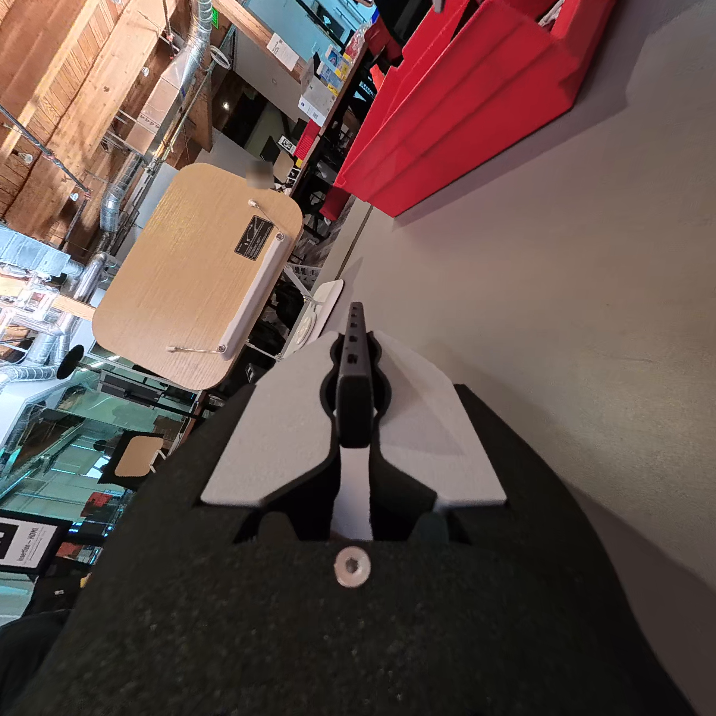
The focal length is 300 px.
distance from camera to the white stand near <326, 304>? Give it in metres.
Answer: approx. 0.56 m
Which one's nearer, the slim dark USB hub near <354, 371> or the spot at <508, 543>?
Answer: the spot at <508, 543>
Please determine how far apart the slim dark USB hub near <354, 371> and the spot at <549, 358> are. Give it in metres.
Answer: approx. 0.14 m
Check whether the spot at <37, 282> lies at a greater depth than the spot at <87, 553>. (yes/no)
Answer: no
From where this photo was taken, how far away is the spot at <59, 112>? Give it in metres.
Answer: approx. 3.73 m
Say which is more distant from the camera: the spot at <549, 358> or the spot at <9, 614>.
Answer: the spot at <9, 614>
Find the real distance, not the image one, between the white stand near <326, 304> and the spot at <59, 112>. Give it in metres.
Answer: approx. 5.66 m
